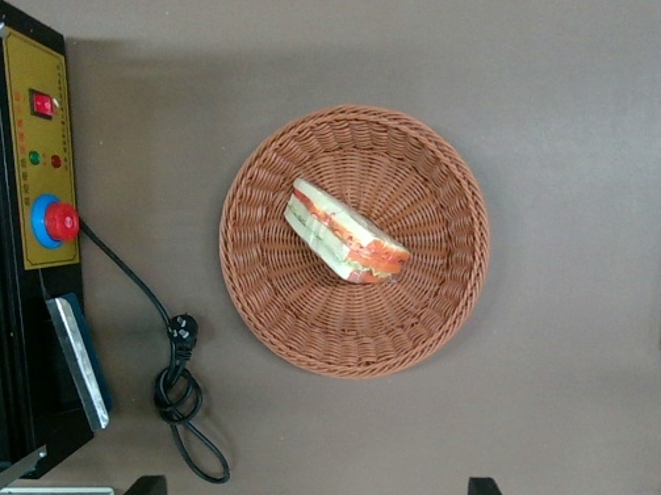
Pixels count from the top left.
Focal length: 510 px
A snug case is made for the sandwich and another for the basket seen at (421, 172). Which case should the gripper reach for to store the basket seen at (421, 172), the bigger box or the smaller box?
the bigger box
Which would take less wrapping paper to cover completely, the sandwich or the basket seen at (421, 172)?
the sandwich
